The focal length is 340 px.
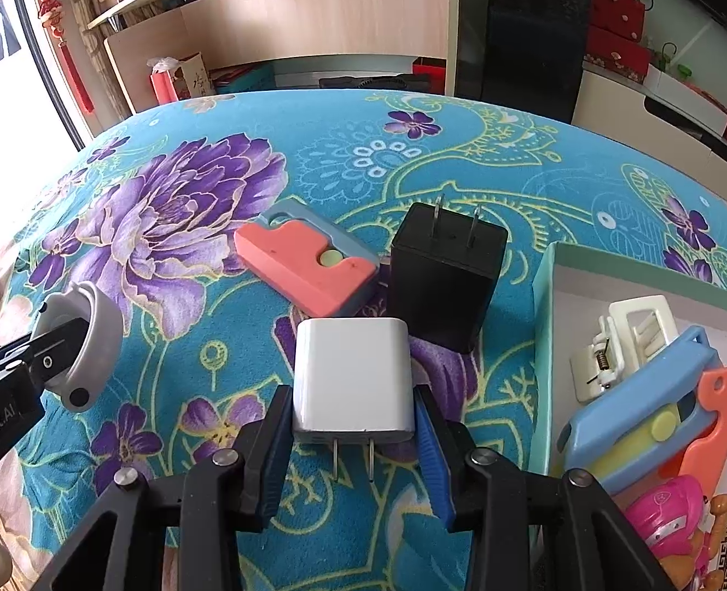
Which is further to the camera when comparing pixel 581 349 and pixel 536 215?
pixel 536 215

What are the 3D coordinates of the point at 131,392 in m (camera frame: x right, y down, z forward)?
(-0.109, 0.045, 0.126)

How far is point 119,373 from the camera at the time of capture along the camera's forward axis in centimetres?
13.2

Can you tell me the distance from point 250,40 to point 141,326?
1517 mm

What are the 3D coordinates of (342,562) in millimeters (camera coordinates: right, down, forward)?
(-6, 92, 89)

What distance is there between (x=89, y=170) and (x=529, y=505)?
0.460m

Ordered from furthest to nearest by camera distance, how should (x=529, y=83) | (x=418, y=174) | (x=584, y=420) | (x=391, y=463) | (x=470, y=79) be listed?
(x=470, y=79) > (x=529, y=83) > (x=418, y=174) > (x=391, y=463) > (x=584, y=420)

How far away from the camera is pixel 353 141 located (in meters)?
0.226

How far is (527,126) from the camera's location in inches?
9.22

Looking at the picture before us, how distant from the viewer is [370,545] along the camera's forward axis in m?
0.093

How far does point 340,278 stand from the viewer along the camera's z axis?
0.455ft

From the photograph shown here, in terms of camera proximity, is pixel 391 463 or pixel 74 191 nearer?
pixel 391 463

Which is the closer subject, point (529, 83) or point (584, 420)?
point (584, 420)

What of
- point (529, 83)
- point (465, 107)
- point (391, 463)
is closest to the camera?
point (391, 463)

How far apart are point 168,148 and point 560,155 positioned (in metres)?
0.349

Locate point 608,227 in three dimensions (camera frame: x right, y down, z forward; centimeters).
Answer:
(15.7, -4.5, 17.0)

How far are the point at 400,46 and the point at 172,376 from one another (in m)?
1.353

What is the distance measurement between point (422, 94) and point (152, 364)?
30.6 cm

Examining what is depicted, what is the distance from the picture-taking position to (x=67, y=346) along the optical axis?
104 mm

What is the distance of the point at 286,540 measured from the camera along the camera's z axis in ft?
0.306

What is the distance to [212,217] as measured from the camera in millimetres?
195

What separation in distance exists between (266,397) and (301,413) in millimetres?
32

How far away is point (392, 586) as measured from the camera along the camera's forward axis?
0.082m
